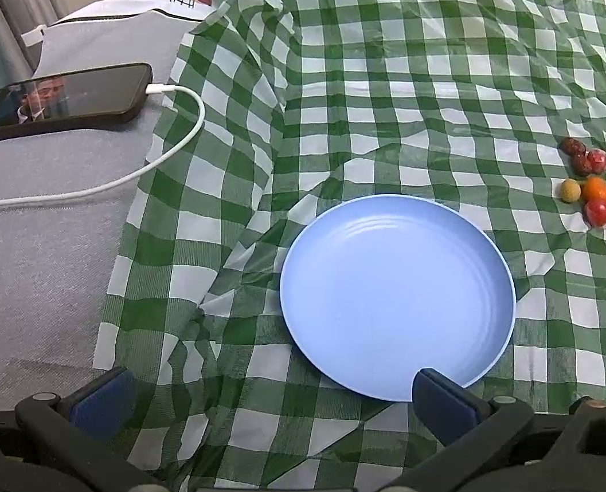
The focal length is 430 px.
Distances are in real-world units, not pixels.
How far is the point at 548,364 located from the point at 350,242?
21.1 cm

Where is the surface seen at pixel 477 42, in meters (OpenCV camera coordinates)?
(0.256, -0.297, 0.533)

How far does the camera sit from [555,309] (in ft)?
1.11

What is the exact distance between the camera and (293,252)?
0.36 meters

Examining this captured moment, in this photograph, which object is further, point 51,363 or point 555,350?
point 555,350

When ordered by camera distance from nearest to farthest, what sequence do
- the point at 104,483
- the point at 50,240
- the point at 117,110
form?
the point at 104,483 < the point at 50,240 < the point at 117,110

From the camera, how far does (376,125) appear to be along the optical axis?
1.648 ft

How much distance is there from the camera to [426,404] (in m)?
0.12

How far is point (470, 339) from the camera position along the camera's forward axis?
32.5cm

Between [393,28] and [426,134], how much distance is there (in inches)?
7.86

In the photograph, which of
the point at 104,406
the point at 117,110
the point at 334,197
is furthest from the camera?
the point at 334,197

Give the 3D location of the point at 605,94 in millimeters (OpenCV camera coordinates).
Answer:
(454, -231, 491)

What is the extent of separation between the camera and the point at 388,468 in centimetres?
27.1

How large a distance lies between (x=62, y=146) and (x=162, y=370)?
18.4 cm

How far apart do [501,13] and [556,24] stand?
0.10 meters

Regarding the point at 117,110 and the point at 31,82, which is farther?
the point at 31,82

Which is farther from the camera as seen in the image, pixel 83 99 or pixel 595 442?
pixel 83 99

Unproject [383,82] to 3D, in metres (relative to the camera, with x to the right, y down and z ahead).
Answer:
(0.113, -0.226, 0.553)

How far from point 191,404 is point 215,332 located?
0.08 meters

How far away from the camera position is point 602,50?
497 mm

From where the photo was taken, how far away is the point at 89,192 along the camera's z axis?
0.24m

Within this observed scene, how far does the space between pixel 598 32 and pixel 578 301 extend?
47.7 centimetres

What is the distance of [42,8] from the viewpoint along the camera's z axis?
0.70 metres
